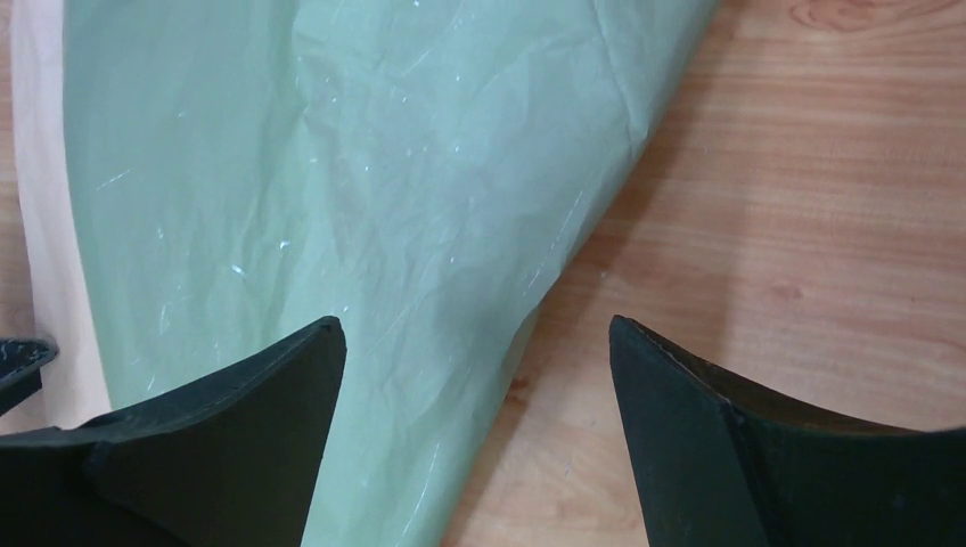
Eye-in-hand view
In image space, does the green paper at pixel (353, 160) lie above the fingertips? yes
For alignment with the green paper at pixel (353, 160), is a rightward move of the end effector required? no
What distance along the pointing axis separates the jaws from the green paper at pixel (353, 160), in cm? 7.1
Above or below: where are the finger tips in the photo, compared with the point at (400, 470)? above
